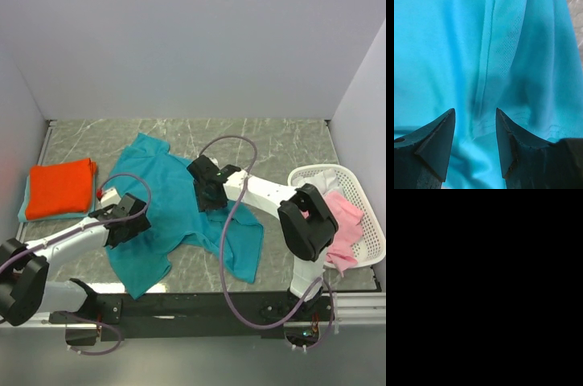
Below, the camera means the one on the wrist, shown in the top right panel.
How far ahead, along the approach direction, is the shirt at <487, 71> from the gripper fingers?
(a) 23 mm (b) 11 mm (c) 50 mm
c
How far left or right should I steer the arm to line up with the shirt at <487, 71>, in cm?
Right 1.3 cm
